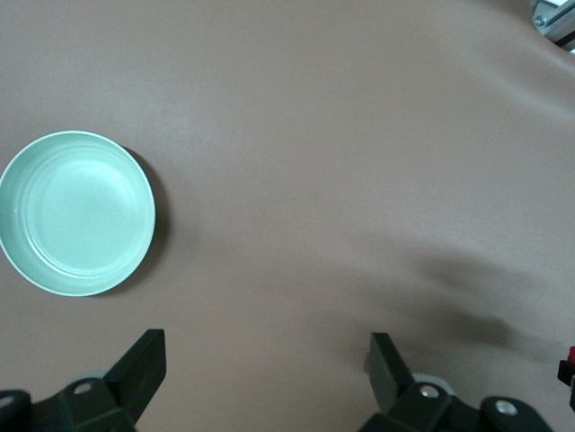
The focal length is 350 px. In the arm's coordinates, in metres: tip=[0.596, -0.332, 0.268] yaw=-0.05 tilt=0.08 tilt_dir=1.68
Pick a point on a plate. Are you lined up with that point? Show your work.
Plate: pixel (75, 213)
Going straight down, the gripper lands at: (285, 268)
Error right in the image ≈ -0.260 m
Error up in the image ≈ 0.073 m
Image right, in the arm's axes = (cos(yaw), sin(yaw)) = (cos(-0.05), sin(-0.05)) = (0.999, -0.050)
Image up, in the arm's axes = (-sin(yaw), cos(yaw)) = (0.050, 0.999)
Move = error right × image right + error up × image up = -0.260 × (0.999, -0.050) + 0.073 × (0.050, 0.999) = (-0.256, 0.086) m
Target = tip + move = (0.596, -0.332) + (-0.256, 0.086) = (0.340, -0.246) m
Length of the move = √((-0.256)² + 0.086²) = 0.270 m
Lined up (within 0.02 m)? 0.270 ≥ 0.02, so no
